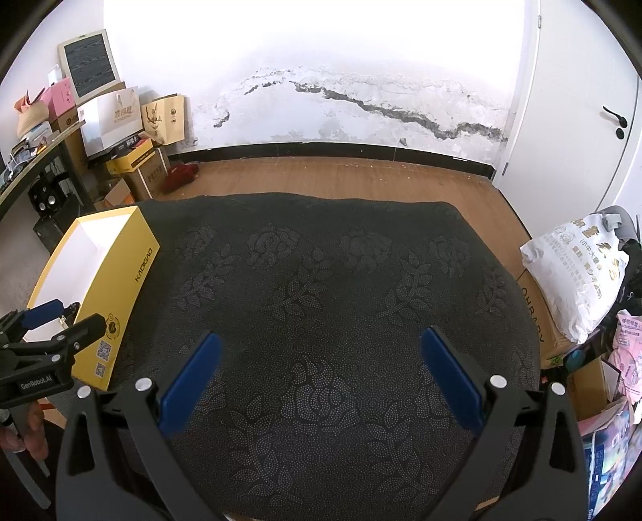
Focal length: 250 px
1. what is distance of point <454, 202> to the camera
128.2 cm
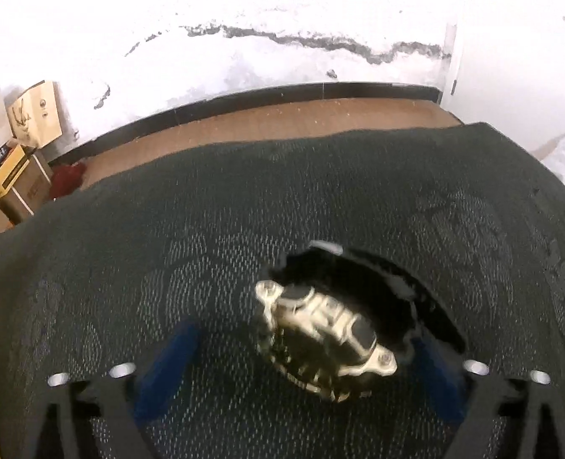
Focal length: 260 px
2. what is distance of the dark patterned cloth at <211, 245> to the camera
14.6 cm
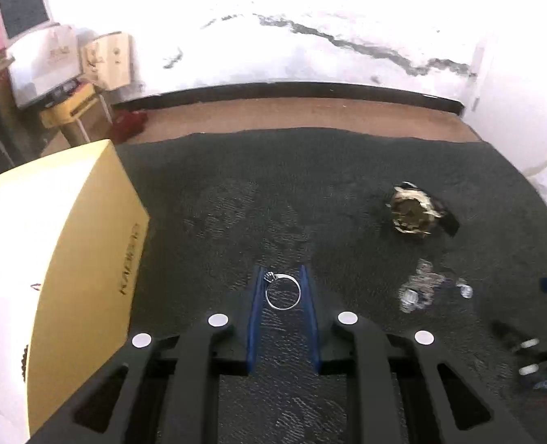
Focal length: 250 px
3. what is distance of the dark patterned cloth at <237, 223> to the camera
25.6 cm
